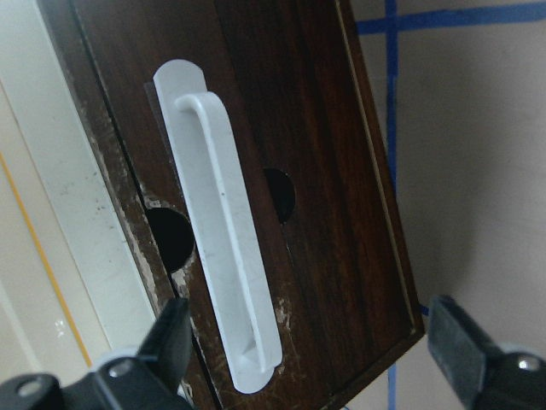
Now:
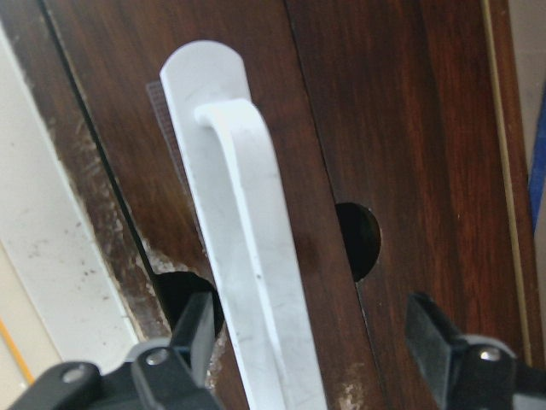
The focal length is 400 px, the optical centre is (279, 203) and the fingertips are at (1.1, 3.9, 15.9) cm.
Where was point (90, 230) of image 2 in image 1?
[104, 176]
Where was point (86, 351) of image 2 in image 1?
[97, 266]
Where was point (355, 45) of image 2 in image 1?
[270, 70]
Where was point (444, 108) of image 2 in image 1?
[328, 112]
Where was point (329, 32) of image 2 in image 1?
[254, 60]
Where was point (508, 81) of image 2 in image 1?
[366, 96]
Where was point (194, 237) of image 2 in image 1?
[174, 184]
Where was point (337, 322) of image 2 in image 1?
[270, 251]
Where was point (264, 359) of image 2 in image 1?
[223, 271]
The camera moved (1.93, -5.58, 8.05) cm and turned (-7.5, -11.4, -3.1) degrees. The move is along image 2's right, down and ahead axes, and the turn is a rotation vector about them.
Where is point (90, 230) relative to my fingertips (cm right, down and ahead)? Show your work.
Same point in image 1: (104, 176)
Lens distortion: small
Without the rotation = (104, 176) rotated by (7.5, 11.4, 3.1) degrees = (193, 119)
Parallax in y = 119 − 230 = -111 px
Pixels from centre = 119 − 203 = -84 px
Depth = (focal length × move down − pixels from centre × move ahead) ÷ parallax = (400 × (-5.58) − (-84) × 8.05) ÷ (-111) = (-2232 − (-676.2)) ÷ (-111) = -1555.8 ÷ (-111) = 14.0 cm
Right of the camera = (x − centre x) × depth ÷ focal length = (90 − 279) × 14.0 ÷ 400 = -6.6 cm
Down from the camera = (y − centre y) × depth ÷ focal length = (230 − 203) × 14.0 ÷ 400 = 0.9 cm
From the fingertips = (right, down, depth) − fingertips = (-6.6, 0.9, 14.0) − (1.1, 3.9, 15.9) = (-7.7, -3.0, -1.9) cm
Would closing now pinch that exact spot? no
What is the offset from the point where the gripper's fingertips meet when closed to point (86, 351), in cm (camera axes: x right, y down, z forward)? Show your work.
Same point in image 1: (97, 266)
Lens distortion: small
Without the rotation = (97, 266) rotated by (7.5, 11.4, 3.1) degrees = (186, 204)
Parallax in y = 204 − 351 = -147 px
Pixels from centre = 204 − 203 = 1 px
Depth = (focal length × move down − pixels from centre × move ahead) ÷ parallax = (400 × (-5.58) − 1 × 8.05) ÷ (-147) = (-2232 − 8.05) ÷ (-147) = -2240.05 ÷ (-147) = 15.2 cm
Right of the camera = (x − centre x) × depth ÷ focal length = (86 − 279) × 15.2 ÷ 400 = -7.3 cm
Down from the camera = (y − centre y) × depth ÷ focal length = (351 − 203) × 15.2 ÷ 400 = 5.6 cm
From the fingertips = (right, down, depth) − fingertips = (-7.3, 5.6, 15.2) − (1.1, 3.9, 15.9) = (-8.4, 1.7, -0.7) cm
Would closing now pinch that exact spot? no
